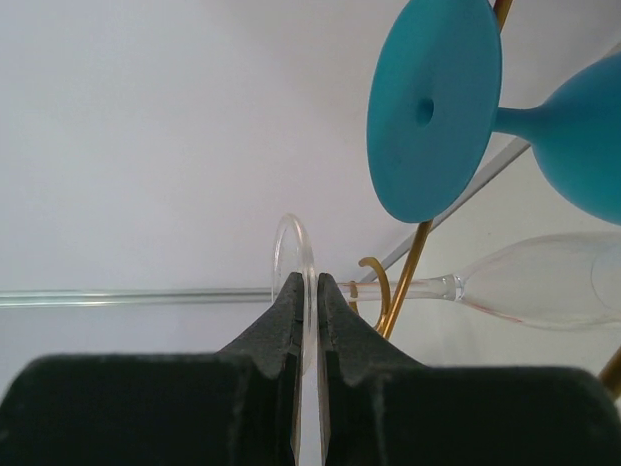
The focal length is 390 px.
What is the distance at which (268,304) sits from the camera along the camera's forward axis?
1019 millimetres

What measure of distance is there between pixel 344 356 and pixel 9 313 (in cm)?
103.5

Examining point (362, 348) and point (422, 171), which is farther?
point (422, 171)

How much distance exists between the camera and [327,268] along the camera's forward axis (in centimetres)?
90.4

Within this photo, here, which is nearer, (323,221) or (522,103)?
(522,103)

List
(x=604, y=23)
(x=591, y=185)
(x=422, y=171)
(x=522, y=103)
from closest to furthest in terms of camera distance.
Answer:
1. (x=422, y=171)
2. (x=591, y=185)
3. (x=604, y=23)
4. (x=522, y=103)

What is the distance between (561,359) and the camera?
0.443 m

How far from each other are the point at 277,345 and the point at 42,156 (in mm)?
511

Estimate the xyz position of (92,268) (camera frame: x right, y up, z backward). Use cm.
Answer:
(-42.9, -7.0, -77.0)

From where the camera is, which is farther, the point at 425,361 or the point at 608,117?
the point at 425,361

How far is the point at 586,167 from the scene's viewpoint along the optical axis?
0.144 m

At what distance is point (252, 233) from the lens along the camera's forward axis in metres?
0.705

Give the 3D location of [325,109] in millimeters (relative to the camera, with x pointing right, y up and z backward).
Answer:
(17, 142, -449)

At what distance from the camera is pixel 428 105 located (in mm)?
127

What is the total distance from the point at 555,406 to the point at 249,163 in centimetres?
51.3

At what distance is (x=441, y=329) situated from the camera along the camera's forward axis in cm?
66.7

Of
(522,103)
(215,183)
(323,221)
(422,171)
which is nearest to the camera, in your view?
(422,171)

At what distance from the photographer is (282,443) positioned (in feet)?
0.193

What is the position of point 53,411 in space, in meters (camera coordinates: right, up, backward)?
(-0.021, -0.014, -0.031)

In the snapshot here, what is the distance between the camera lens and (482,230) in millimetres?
577

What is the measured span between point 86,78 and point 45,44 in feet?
0.135

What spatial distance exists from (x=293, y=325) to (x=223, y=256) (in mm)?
710

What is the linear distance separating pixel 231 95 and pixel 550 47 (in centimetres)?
33.8
